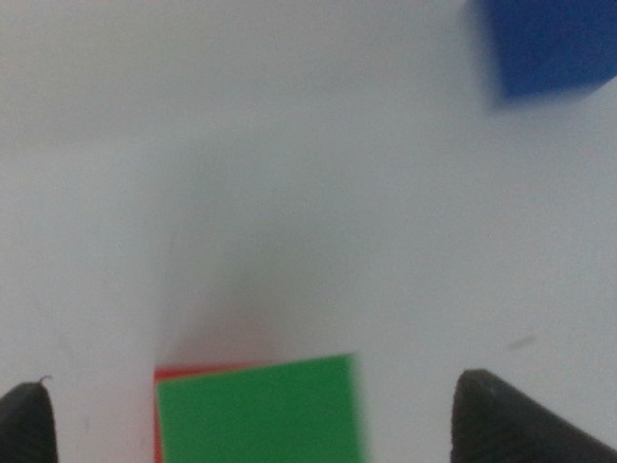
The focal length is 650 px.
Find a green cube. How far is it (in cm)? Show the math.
Pixel: (262, 445)
Edges: (164, 458), (360, 435)
Span in pixels = √((360 - 164)² + (458 - 435)²) = 197 px
Actual span ≈ 5.2 cm
Depth = focal length × actual span / span in pixels = 650 × 5.2 / 197 = 17.2 cm
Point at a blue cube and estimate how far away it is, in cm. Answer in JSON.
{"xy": [568, 42], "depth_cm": 24.2}
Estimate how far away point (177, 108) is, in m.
0.277
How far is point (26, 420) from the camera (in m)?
0.104
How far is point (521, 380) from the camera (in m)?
0.270
